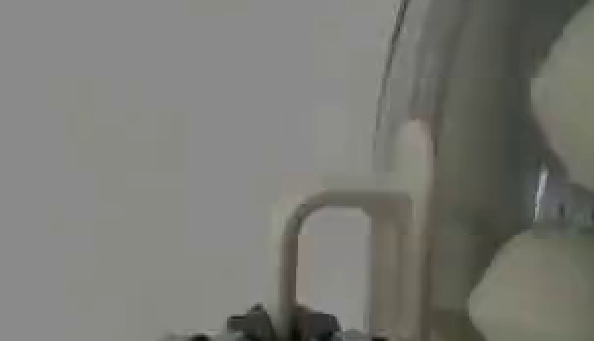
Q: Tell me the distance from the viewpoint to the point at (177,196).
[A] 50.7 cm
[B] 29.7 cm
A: A
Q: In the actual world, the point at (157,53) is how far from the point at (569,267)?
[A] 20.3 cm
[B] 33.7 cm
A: B
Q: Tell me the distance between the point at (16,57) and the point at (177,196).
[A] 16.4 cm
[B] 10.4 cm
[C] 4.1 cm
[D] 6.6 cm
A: A
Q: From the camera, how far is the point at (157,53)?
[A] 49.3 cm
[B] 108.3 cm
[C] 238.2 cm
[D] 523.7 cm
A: A
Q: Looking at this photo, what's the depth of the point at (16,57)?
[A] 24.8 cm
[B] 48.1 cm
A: B
